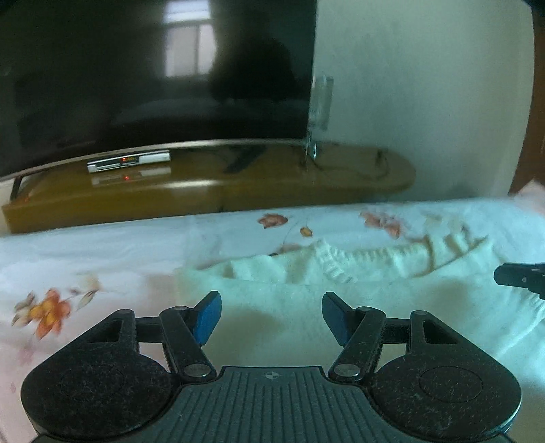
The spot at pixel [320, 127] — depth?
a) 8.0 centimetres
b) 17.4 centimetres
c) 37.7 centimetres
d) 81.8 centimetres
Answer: d
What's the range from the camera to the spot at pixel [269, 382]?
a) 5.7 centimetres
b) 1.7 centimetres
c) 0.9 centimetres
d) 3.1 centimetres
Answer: a
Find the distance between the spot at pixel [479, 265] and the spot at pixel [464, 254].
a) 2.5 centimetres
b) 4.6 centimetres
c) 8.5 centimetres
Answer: a
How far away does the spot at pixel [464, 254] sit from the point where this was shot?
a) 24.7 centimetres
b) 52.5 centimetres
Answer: a
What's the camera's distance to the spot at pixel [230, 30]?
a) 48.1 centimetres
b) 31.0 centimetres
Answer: a
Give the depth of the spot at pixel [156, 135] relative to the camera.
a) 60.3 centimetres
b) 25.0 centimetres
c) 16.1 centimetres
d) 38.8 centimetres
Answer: a
